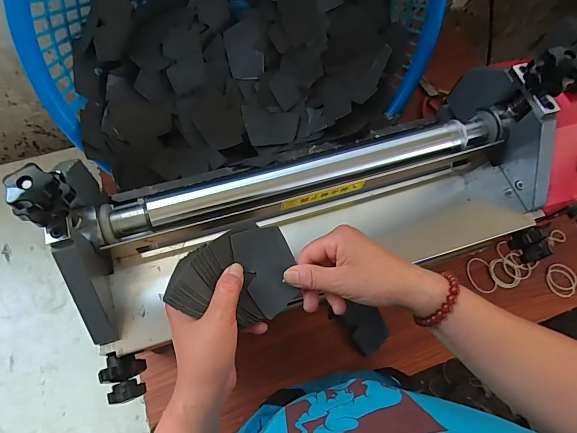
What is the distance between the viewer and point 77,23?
0.471 metres

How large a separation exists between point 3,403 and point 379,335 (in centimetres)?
54.5

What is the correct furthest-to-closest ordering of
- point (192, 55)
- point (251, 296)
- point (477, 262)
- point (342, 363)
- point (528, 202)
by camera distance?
point (477, 262) → point (342, 363) → point (192, 55) → point (528, 202) → point (251, 296)

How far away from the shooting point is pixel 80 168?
15.63 inches

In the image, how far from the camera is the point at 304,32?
57.4cm

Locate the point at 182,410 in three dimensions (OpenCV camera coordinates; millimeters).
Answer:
(-83, 151, 288)

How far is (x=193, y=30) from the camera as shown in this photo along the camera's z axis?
513 millimetres

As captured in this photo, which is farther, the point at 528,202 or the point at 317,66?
the point at 317,66

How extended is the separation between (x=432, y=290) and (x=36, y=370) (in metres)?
0.550

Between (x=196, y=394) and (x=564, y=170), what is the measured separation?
0.515 m

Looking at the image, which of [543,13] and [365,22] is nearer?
[365,22]

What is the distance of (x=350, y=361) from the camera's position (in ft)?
1.890

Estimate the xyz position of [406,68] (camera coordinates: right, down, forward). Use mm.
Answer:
(189, -238, 611)

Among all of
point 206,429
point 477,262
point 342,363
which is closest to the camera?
point 206,429

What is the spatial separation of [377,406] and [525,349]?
0.143 meters

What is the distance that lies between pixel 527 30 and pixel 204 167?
39.87 inches

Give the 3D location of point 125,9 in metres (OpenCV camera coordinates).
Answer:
(-0.214, -0.271, 0.478)

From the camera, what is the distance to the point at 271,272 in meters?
0.358

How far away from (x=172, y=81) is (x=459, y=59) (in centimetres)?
67.8

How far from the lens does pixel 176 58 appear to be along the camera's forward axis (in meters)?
0.519

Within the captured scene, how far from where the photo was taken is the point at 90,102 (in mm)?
495

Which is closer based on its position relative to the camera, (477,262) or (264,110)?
(264,110)

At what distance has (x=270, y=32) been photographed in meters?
0.567
